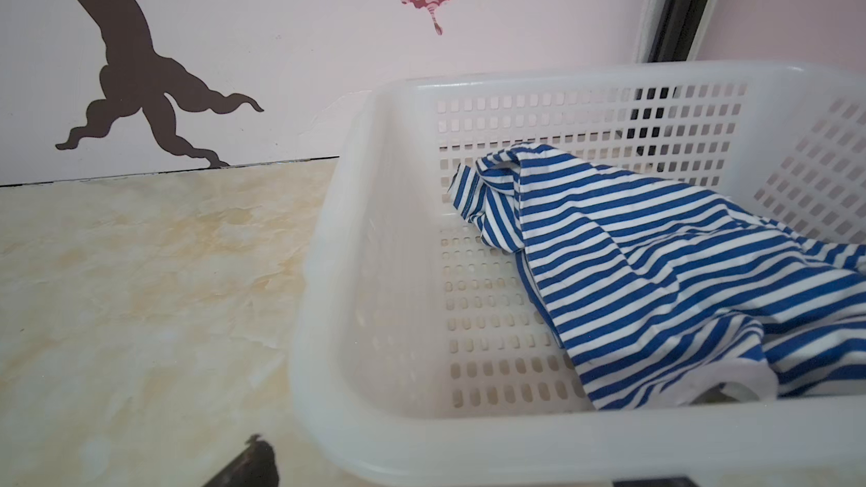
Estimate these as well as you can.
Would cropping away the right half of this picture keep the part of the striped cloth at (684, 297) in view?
no

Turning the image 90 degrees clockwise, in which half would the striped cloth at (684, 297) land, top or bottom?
bottom

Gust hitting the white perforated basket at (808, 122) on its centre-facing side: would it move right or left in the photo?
right

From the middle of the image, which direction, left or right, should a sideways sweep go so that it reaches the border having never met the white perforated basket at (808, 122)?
left

